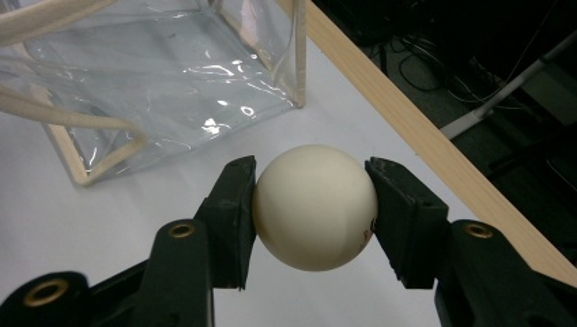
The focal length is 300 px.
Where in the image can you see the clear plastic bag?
(163, 87)

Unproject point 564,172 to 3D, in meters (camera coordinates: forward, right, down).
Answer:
(0.809, 0.760, 0.025)

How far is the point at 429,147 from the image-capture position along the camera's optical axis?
16.36 inches

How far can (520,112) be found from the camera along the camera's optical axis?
1.530 meters

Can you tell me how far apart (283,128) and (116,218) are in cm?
19.0

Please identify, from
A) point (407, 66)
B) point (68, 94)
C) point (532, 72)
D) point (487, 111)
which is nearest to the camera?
point (68, 94)

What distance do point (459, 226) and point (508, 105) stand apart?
1769mm

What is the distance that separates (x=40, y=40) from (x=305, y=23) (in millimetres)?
287

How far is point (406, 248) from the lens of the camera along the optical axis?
7.5 centimetres

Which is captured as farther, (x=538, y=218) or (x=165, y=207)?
(x=538, y=218)

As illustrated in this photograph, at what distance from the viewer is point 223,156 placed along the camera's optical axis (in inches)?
11.98

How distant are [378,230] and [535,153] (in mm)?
1073

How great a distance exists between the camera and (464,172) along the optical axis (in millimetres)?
409

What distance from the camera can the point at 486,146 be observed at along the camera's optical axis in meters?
1.391

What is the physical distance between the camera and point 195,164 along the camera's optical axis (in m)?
0.291

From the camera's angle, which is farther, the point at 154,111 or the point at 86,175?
the point at 154,111

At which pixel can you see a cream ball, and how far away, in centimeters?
(315,206), 8.1 centimeters

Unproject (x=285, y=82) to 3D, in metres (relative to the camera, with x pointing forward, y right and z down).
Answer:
(0.380, -0.004, -0.103)

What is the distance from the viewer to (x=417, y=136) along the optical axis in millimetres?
421
